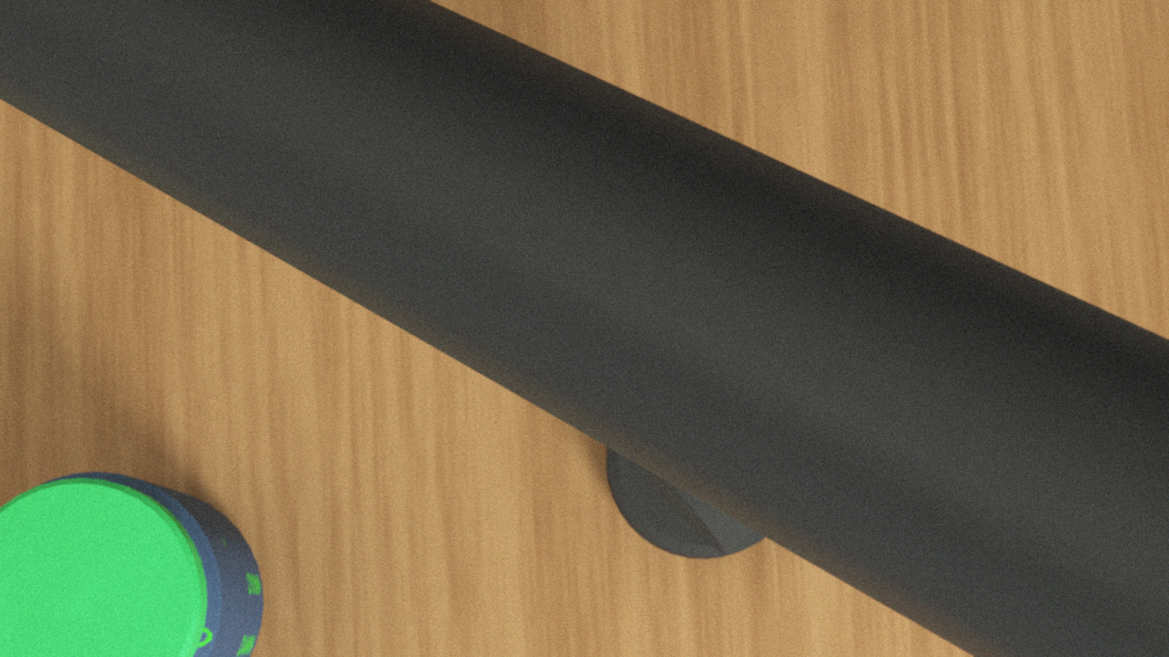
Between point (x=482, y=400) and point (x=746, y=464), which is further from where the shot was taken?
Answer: Point (x=482, y=400).
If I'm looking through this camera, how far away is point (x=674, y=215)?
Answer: About 22.5 centimetres.
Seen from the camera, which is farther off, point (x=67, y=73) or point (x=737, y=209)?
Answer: Point (x=67, y=73).
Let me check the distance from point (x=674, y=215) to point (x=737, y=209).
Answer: About 0.8 centimetres.
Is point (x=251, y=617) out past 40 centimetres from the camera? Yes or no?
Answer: Yes.
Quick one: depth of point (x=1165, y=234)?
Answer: About 74.1 centimetres.
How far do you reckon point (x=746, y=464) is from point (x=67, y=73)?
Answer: About 12.3 centimetres.
